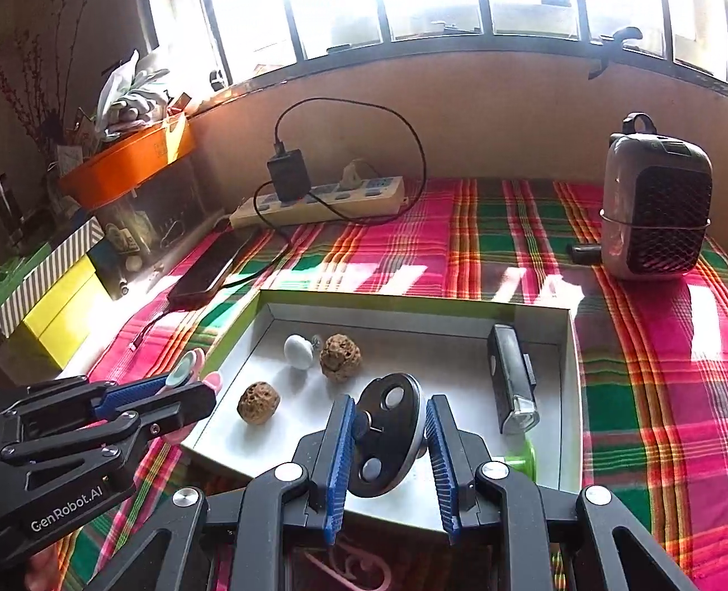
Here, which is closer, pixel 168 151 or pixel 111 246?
pixel 168 151

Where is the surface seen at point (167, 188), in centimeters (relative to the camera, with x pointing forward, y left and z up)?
(51.3, 34.6, 19.2)

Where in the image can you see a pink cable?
(356, 573)

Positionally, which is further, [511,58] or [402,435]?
[511,58]

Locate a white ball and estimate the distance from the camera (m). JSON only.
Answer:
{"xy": [298, 351], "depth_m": 0.238}

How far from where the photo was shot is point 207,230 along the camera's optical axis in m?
0.564

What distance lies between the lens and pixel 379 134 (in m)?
0.479

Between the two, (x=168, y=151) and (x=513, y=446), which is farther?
(x=168, y=151)

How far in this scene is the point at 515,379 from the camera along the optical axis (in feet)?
0.568

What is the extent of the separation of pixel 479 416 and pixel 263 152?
0.540m

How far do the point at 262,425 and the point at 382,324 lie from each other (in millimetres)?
116

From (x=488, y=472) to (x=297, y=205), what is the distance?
17.13 inches

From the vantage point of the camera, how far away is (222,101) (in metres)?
0.504

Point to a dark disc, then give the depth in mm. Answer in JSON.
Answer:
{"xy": [387, 434], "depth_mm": 103}

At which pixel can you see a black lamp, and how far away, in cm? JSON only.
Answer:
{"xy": [513, 386], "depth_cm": 16.9}

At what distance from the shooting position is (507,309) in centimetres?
21.2

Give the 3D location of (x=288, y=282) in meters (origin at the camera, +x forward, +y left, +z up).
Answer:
(0.347, 0.078, 0.014)

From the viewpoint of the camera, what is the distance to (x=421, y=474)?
0.557 ft

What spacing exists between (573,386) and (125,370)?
40.5 centimetres

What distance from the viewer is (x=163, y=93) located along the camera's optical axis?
1.332 ft

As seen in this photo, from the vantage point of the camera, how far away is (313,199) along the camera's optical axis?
458mm
